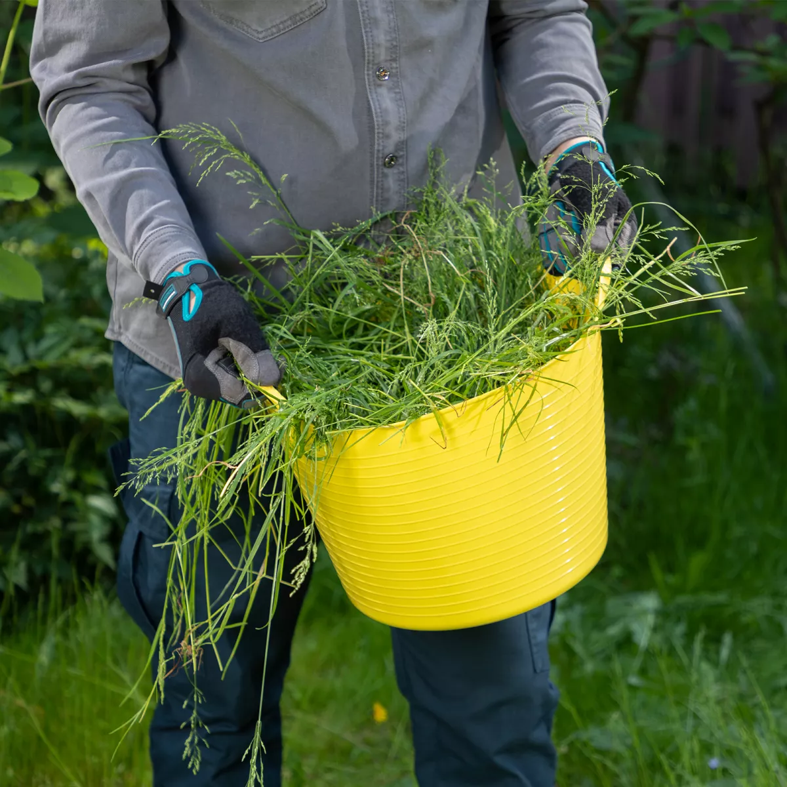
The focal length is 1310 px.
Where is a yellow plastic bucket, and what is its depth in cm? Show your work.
Location: (471, 502)
Endpoints: (338, 570), (603, 433)
Span in the image = √((603 - 338)² + (570 - 433)²) = 298 px
Physical span ≈ 30.0 cm
Depth = focal length · physical span / span in the image = 1310 · 30.0 / 298 = 131.9 cm
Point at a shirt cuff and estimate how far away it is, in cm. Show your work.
Location: (563, 128)
Endpoints: (526, 143), (599, 114)
Span in the image = √((599 - 526)² + (143 - 114)²) = 79 px
Physical span ≈ 9.3 cm
Depth = focal length · physical span / span in the image = 1310 · 9.3 / 79 = 154.2 cm
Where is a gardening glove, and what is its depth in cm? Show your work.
Location: (213, 335)
Endpoints: (176, 271), (254, 404)
Span in the image = √((254 - 176)² + (404 - 271)²) = 154 px
Physical span ≈ 16.0 cm
Depth = focal length · physical span / span in the image = 1310 · 16.0 / 154 = 136.1 cm
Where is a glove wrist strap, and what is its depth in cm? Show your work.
Location: (177, 286)
Endpoints: (153, 300), (210, 264)
Span in the image = √((210 - 153)² + (300 - 264)²) = 67 px
Physical span ≈ 7.0 cm
Depth = focal length · physical span / span in the image = 1310 · 7.0 / 67 = 136.9 cm
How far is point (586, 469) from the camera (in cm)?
137.7
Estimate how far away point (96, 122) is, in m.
1.427
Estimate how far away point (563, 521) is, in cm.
135.1
